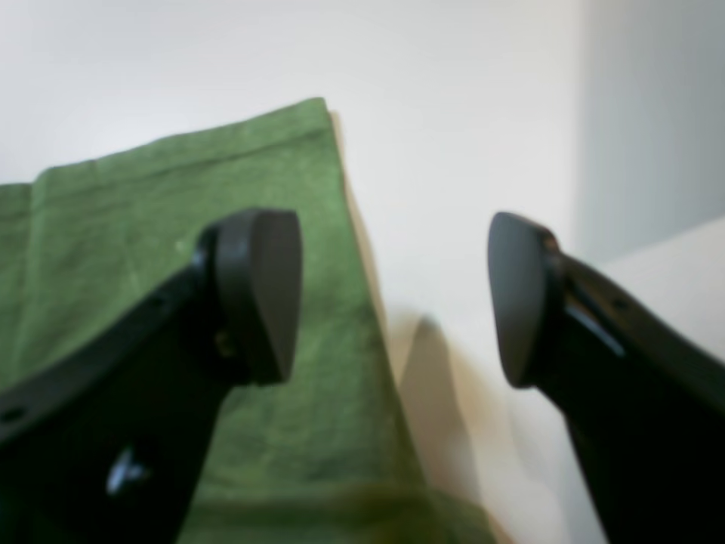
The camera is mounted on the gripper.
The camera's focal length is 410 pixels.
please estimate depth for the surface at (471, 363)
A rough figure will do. 14 cm or so.
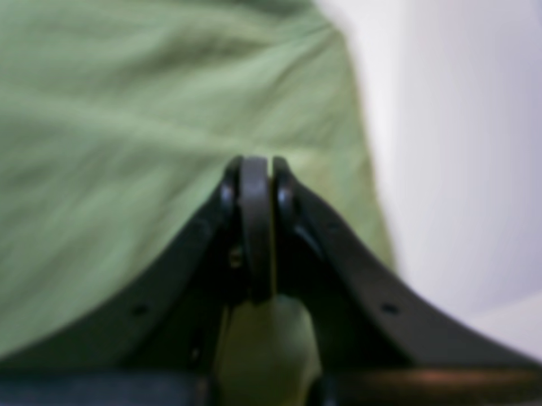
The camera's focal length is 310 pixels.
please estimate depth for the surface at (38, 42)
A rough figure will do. 12 cm or so.
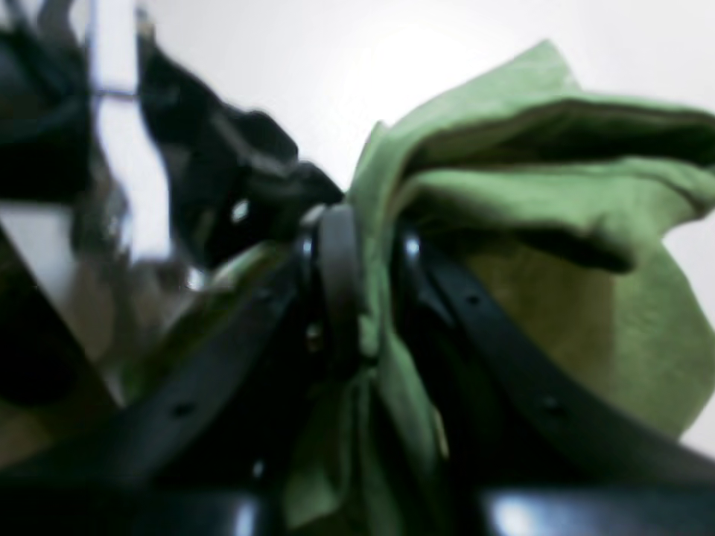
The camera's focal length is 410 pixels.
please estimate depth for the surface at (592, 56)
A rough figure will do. 24 cm or so.
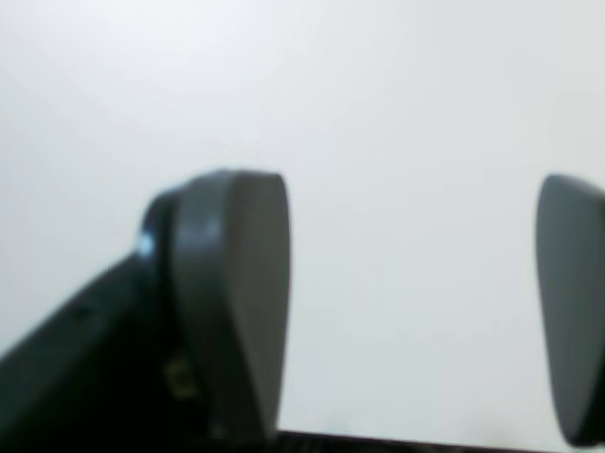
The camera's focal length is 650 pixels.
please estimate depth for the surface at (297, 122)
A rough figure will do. 21 cm or so.
